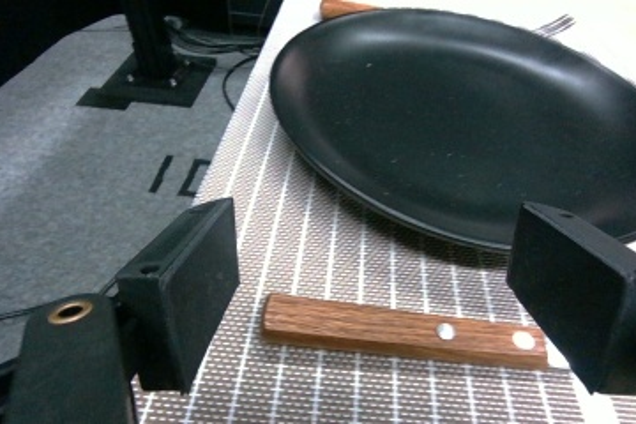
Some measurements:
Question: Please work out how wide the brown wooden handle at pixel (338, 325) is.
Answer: The brown wooden handle at pixel (338, 325): about 1.4 centimetres.

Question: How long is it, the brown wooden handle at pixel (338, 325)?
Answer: It's 9.5 centimetres long.

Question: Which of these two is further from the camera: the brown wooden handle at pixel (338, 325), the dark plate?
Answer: Looks like the dark plate.

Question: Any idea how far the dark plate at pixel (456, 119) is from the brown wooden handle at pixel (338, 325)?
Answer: Close to 15.0 centimetres.

